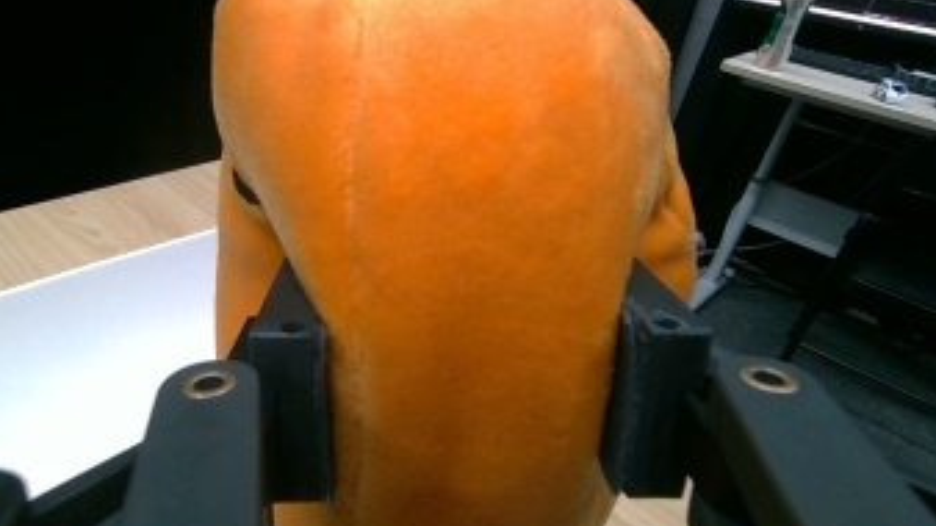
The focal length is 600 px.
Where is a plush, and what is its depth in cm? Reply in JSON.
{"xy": [450, 173], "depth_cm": 6.8}
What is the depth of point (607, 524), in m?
0.377
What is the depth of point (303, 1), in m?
0.070
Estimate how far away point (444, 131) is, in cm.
6.7
